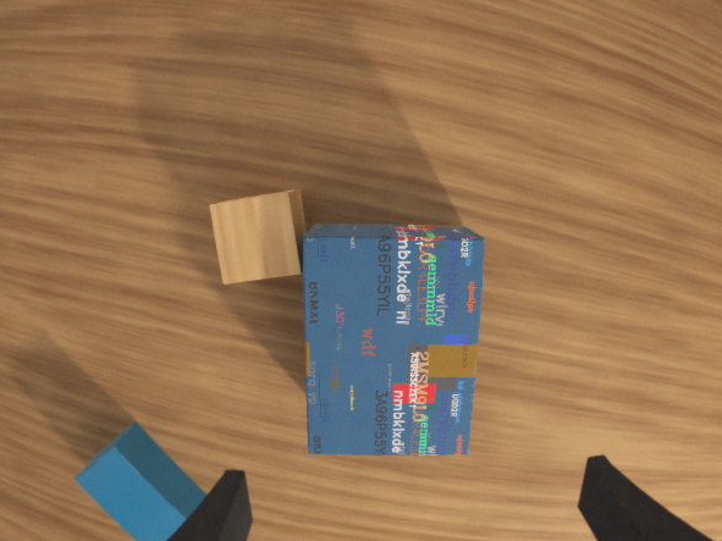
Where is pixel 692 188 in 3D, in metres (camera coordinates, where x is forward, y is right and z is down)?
(0.222, 0.173, -0.043)

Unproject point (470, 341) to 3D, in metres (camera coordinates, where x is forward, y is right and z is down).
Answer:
(0.193, 0.043, 0.028)

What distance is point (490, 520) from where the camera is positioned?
0.262 m

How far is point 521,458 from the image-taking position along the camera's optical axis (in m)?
0.253

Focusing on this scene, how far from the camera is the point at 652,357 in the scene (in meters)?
0.241

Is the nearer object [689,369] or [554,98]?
[554,98]

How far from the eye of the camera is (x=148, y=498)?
23.0cm

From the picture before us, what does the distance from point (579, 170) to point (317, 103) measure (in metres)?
0.128

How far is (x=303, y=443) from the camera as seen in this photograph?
254 mm

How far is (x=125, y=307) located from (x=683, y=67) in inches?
12.43

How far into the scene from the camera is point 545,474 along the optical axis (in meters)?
0.255

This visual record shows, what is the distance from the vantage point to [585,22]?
0.683 ft

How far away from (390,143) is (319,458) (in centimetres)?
16.4

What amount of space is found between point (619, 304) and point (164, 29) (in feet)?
0.873

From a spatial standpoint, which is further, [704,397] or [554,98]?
[704,397]

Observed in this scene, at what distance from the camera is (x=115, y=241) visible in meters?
0.235

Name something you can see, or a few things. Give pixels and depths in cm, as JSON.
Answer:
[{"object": "box", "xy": [391, 337], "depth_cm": 19.3}, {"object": "cube", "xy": [259, 236], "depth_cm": 19.9}, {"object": "block", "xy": [141, 487], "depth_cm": 22.9}]
